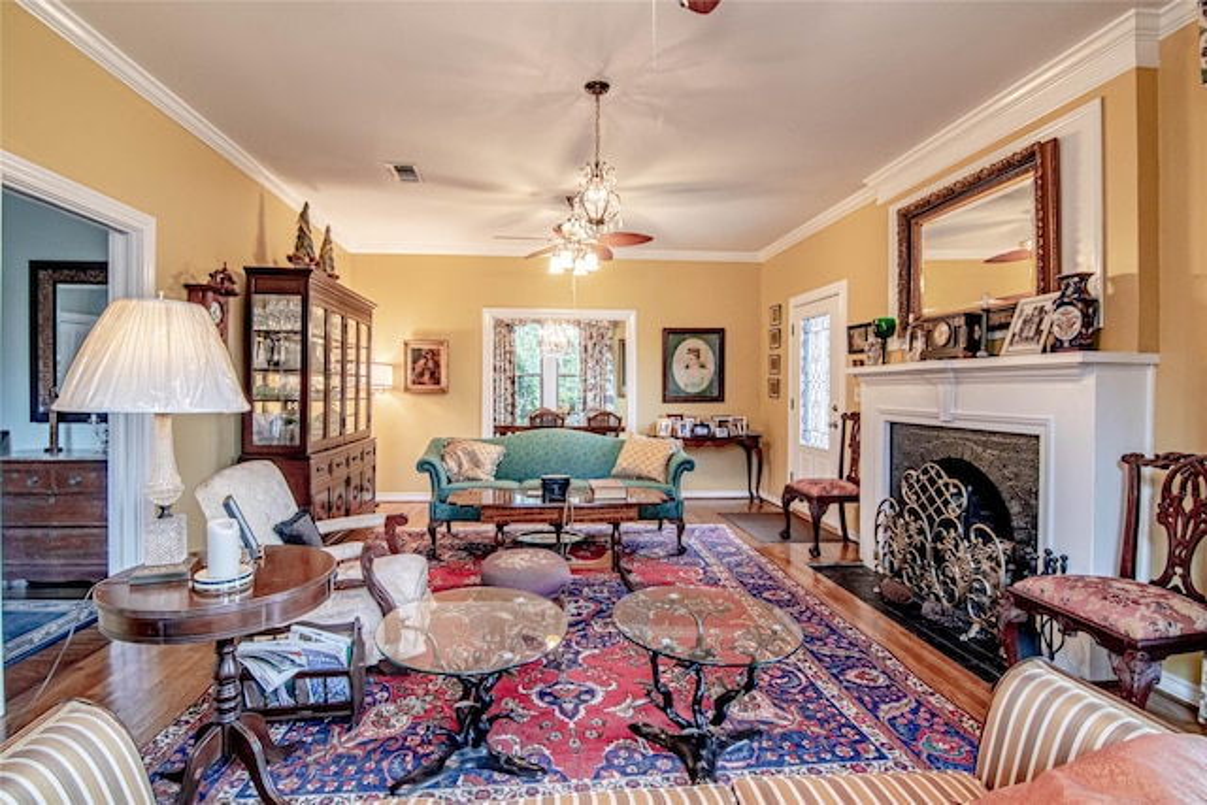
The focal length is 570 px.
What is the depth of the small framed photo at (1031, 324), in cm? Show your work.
Opposite edges: (1055, 293), (1001, 355)
Actual size ≈ 42.0 cm
Size in the image = sqrt((1055 - 1001)^2 + (355 - 293)^2) = 82 px
Depth = focal length * actual size / size in the image = 570 * 42.0 / 82 = 292.0 cm
